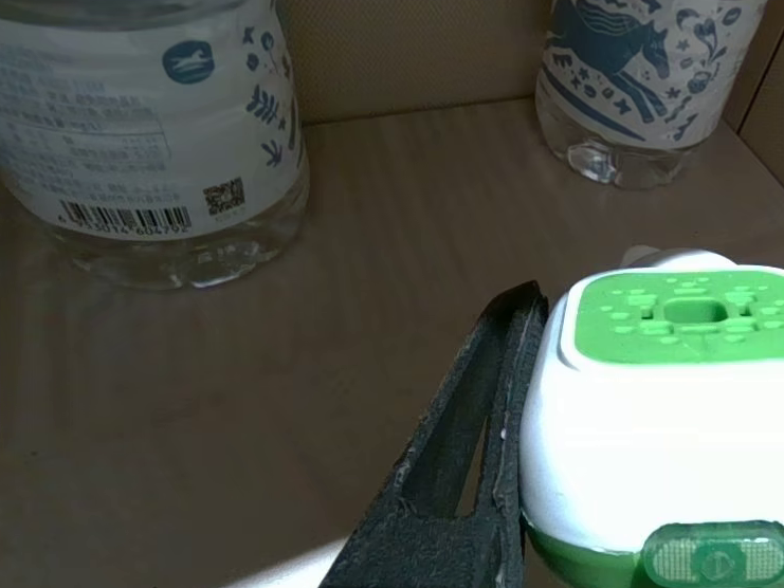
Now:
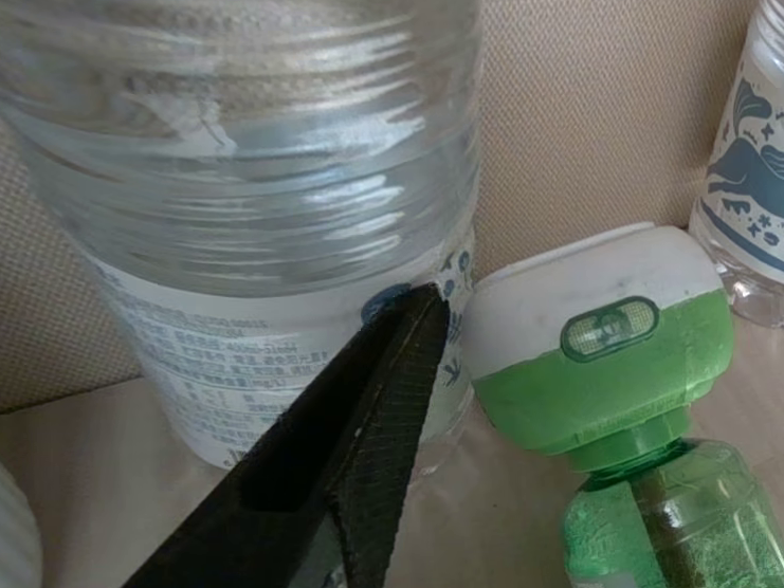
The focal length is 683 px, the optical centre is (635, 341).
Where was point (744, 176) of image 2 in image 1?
[566, 29]
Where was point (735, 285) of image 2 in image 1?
[569, 141]
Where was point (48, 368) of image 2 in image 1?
out of view
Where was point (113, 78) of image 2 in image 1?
out of view
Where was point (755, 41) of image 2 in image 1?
out of view
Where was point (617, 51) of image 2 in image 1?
out of view
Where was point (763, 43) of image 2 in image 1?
out of view
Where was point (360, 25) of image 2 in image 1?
out of view
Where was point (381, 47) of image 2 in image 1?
out of view
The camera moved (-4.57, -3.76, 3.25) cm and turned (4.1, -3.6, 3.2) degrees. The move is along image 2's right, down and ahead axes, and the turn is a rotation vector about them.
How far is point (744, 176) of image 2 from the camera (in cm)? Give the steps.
In image 1: (566, 29)
Lens distortion: small
With the camera's turn undone = (566, 29) rotated by (-4.1, 3.6, -3.2) degrees = (595, 91)
Parallax in x = 595 - 744 = -149 px
Pixels from centre = 595 - 635 = -40 px
Depth = (focal length * move right - pixels from centre * move ahead) / parallax = (683 * (-4.57) - (-40) * 3.25) / (-149) = (-3121.31 - (-130)) / (-149) = -2991.31 / (-149) = 20.1 cm
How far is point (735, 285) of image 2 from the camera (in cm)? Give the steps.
In image 1: (569, 141)
Lens distortion: small
With the camera's turn undone = (569, 141) rotated by (-4.1, 3.6, -3.2) degrees = (603, 197)
Parallax in x = 603 - 735 = -132 px
Pixels from centre = 603 - 635 = -32 px
Depth = (focal length * move right - pixels from centre * move ahead) / parallax = (683 * (-4.57) - (-32) * 3.25) / (-132) = (-3121.31 - (-104)) / (-132) = -3017.31 / (-132) = 22.9 cm
